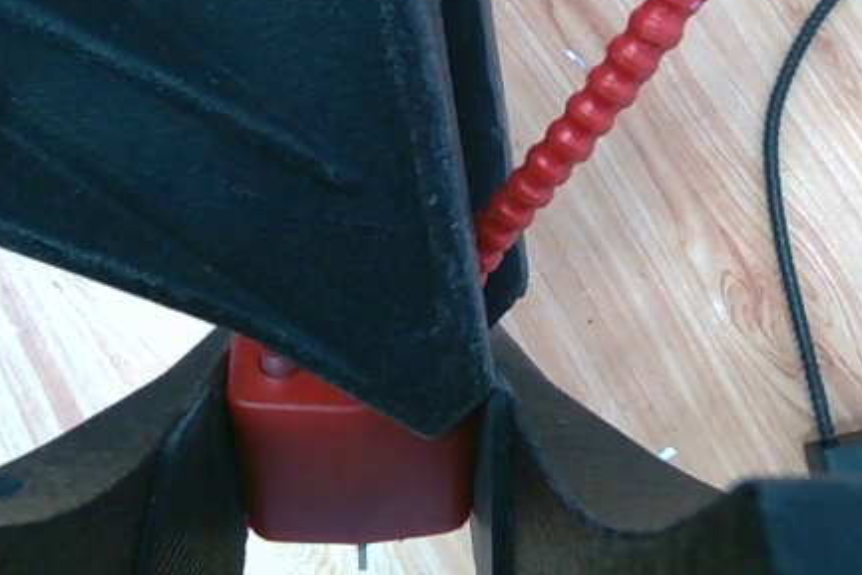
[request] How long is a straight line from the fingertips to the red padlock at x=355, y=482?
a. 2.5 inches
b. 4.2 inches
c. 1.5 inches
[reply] c
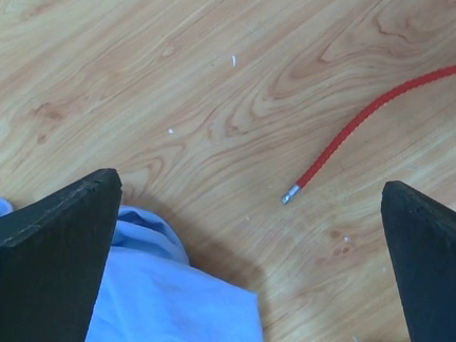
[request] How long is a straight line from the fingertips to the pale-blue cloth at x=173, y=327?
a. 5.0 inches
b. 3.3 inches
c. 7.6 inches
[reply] a
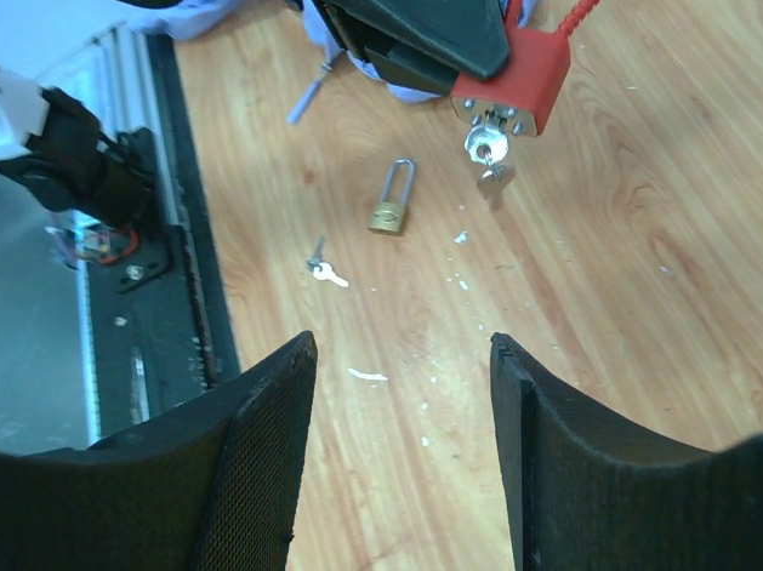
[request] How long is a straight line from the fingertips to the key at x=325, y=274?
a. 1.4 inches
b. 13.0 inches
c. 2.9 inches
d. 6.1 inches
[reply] b
